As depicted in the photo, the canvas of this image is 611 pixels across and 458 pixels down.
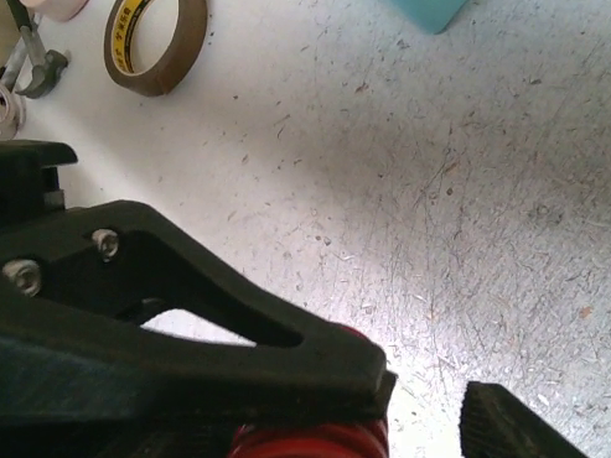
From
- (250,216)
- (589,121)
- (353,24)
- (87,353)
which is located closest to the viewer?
(87,353)

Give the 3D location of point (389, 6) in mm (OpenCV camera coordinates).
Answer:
(49, -128, 279)

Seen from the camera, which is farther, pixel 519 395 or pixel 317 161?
pixel 317 161

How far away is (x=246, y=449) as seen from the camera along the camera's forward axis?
0.079 m

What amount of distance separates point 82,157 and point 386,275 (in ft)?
1.025

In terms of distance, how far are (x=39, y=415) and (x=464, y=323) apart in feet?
0.652

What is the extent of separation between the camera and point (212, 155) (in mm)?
345

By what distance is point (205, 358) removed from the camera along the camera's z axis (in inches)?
3.07

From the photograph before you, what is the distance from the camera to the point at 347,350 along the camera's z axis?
0.301 ft

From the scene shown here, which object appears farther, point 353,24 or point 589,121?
point 353,24

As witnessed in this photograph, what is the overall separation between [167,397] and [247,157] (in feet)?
0.860

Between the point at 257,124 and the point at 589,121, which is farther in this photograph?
the point at 257,124

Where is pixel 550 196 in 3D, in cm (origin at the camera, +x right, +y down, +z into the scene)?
(11.4, -1.5, 21.8)

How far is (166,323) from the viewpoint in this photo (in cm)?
35.6

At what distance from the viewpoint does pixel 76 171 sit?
43.9 centimetres

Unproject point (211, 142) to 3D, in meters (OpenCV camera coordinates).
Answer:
(-0.067, -0.061, 0.347)

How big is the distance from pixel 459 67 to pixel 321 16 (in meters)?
0.101

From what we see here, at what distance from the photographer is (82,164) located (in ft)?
1.426

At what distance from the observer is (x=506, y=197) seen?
0.229 meters

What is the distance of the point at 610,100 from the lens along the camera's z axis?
0.689 feet

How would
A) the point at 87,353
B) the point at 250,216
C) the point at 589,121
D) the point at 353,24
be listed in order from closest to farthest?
the point at 87,353 < the point at 589,121 < the point at 353,24 < the point at 250,216

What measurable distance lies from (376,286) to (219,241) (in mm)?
121

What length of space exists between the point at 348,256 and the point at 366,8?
0.148m
